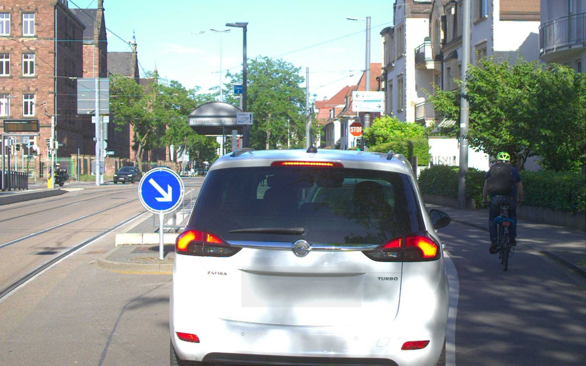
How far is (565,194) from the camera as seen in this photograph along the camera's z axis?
25.3 m

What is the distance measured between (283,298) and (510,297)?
6959mm

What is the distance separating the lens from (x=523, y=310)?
1166cm

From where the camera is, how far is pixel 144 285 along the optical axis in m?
12.9

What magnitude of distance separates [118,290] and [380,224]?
6.87 m

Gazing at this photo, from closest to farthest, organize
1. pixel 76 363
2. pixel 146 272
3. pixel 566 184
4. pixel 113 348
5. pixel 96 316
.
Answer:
pixel 76 363, pixel 113 348, pixel 96 316, pixel 146 272, pixel 566 184

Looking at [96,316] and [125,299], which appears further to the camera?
[125,299]

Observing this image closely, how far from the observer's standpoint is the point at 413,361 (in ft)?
20.3

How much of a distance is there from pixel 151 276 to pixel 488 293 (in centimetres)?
474

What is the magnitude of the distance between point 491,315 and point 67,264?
717 centimetres

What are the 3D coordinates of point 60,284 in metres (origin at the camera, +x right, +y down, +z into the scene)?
(-2.91, 1.32, 13.20)

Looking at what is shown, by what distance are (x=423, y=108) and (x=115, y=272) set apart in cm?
5372

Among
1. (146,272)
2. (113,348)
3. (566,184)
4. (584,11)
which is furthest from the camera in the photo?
(584,11)

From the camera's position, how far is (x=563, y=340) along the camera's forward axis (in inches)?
382

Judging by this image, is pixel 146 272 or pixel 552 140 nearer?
pixel 146 272

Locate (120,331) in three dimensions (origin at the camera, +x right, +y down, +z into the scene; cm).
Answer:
(-155, 138, 952)

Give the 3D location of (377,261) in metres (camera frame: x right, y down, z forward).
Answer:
(0.52, 0.49, 6.30)

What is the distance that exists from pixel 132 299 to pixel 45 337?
2.58 meters

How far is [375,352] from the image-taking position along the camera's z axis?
6.15 meters

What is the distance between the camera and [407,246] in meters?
6.24

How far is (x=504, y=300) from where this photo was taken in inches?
486

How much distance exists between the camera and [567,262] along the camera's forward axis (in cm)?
1726

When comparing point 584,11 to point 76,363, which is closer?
point 76,363
